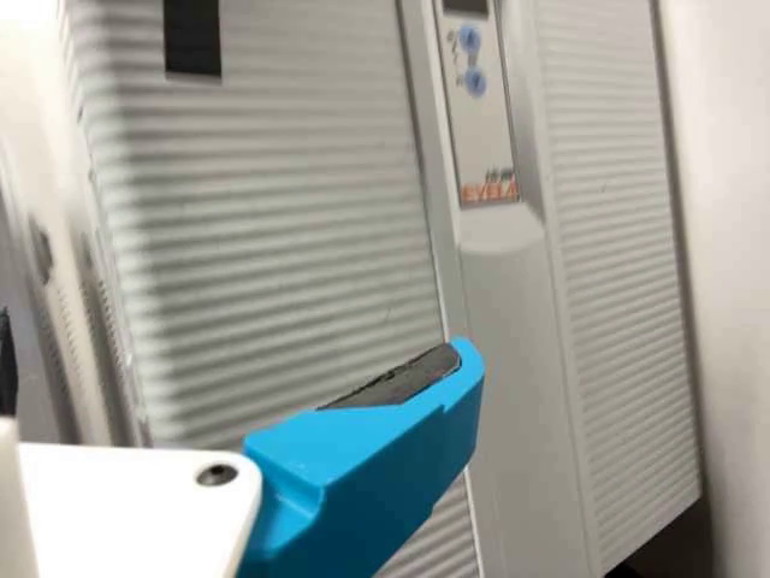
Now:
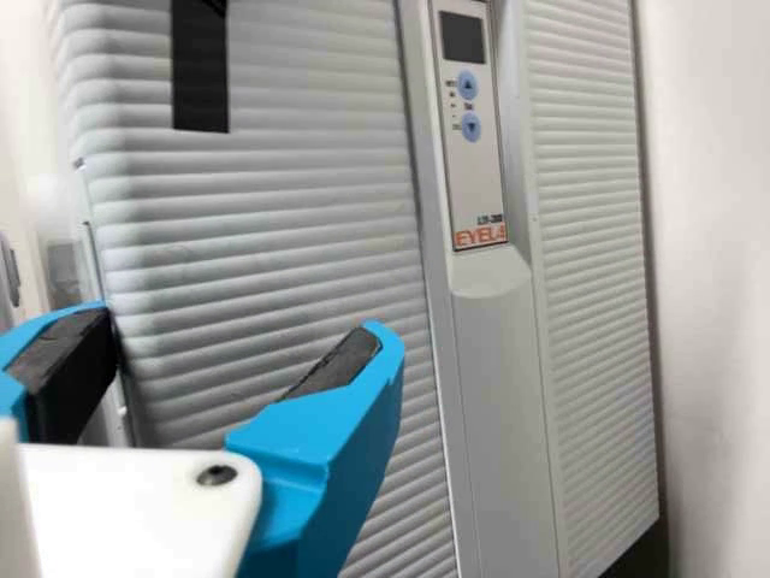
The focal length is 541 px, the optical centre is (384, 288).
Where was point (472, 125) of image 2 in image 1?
[476, 80]
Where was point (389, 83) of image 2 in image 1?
[385, 34]
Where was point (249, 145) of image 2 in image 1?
[243, 95]
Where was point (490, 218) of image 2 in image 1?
[499, 174]
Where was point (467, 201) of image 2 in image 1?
[473, 156]
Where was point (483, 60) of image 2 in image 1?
[485, 11]
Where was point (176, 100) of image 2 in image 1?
[168, 46]
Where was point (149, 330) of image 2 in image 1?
[147, 277]
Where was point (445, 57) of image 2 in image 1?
[445, 8]
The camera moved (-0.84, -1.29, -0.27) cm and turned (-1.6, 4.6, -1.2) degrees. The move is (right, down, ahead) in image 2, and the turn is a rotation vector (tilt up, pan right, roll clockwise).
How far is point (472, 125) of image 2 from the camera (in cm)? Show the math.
In image 1: (476, 80)
Lens distortion: small
Corrected for the turn = (476, 80) rotated by (1.6, -4.6, 1.2) degrees = (437, 66)
Shift in y = 66 - 125 = -59 px
Pixels from centre = 66 - 288 = -222 px
Depth = (focal length × move down - pixels from centre × move ahead) / shift = (541 × (-1.29) - (-222) × (-0.27)) / (-59) = (-697.89 - 59.94) / (-59) = -757.83 / (-59) = 12.8 cm
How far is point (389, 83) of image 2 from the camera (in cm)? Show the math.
In image 1: (385, 34)
Lens distortion: small
Corrected for the turn = (385, 34) rotated by (1.6, -4.6, 1.2) degrees = (347, 14)
Shift in y = 14 - 83 = -69 px
Pixels from centre = 14 - 288 = -274 px
Depth = (focal length × move down - pixels from centre × move ahead) / shift = (541 × (-1.29) - (-274) × (-0.27)) / (-69) = (-697.89 - 73.98) / (-69) = -771.87 / (-69) = 11.2 cm
